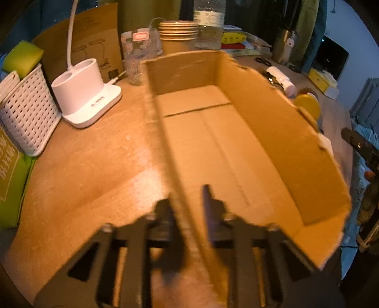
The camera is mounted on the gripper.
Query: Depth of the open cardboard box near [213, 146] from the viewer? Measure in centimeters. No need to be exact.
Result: 17 cm.
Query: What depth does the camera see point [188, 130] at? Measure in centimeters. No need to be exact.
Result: 18 cm.
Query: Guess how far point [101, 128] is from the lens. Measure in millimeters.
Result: 175 mm.
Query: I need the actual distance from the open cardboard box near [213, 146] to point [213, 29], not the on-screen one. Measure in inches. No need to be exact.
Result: 9 in.
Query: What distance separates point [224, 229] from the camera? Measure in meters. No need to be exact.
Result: 0.07 m.
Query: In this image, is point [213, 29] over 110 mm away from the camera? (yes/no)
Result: Yes.
